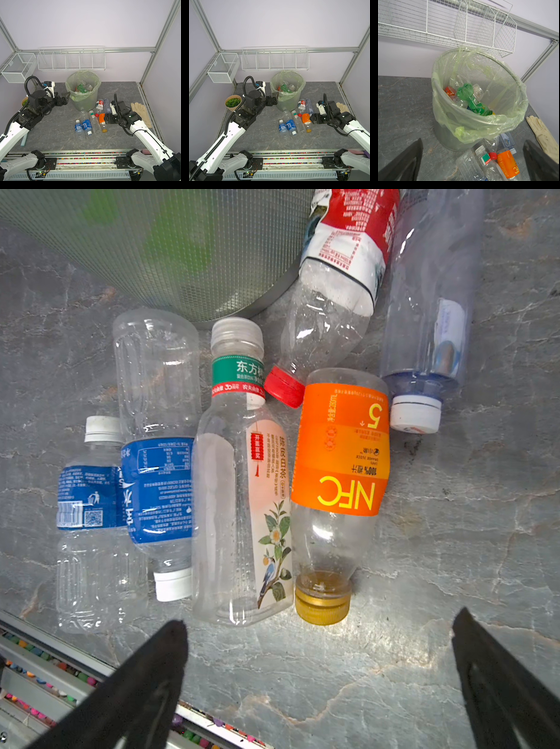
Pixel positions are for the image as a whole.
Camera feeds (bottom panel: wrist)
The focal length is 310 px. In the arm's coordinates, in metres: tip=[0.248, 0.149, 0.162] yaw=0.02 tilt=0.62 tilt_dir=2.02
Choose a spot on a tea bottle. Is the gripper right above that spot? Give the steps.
Tea bottle: at (240, 489)
Spot straight below the gripper: (374, 547)
Offset right in the image ≈ -0.081 m
Offset up in the image ≈ 0.042 m
Image right, in the arm's axes = (cos(yaw), sin(yaw)) = (cos(0.02), sin(0.02)) = (1.000, 0.020)
Image up, in the arm's axes = (-sin(yaw), cos(yaw)) = (-0.020, 1.000)
Move = offset right × image right + offset up × image up = -0.081 × (1.000, 0.020) + 0.042 × (-0.020, 1.000) = (-0.082, 0.040) m
Target = tip + move = (0.248, 0.149) + (-0.082, 0.040) = (0.166, 0.189) m
Length of the move = √((-0.082)² + 0.040²) = 0.091 m
Lined up (within 0.02 m)? 0.091 ≥ 0.02, so no
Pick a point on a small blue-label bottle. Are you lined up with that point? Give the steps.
Small blue-label bottle: at (87, 499)
Spot straight below the gripper: (374, 547)
Offset right in the image ≈ -0.213 m
Offset up in the image ≈ 0.035 m
Image right, in the arm's axes = (cos(yaw), sin(yaw)) = (cos(0.02), sin(0.02)) = (1.000, 0.020)
Image up, in the arm's axes = (-sin(yaw), cos(yaw)) = (-0.020, 1.000)
Move = offset right × image right + offset up × image up = -0.213 × (1.000, 0.020) + 0.035 × (-0.020, 1.000) = (-0.214, 0.031) m
Target = tip + move = (0.248, 0.149) + (-0.214, 0.031) = (0.034, 0.180) m
Length of the move = √((-0.214)² + 0.031²) = 0.216 m
Lined up (within 0.02 m)? 0.216 ≥ 0.02, so no
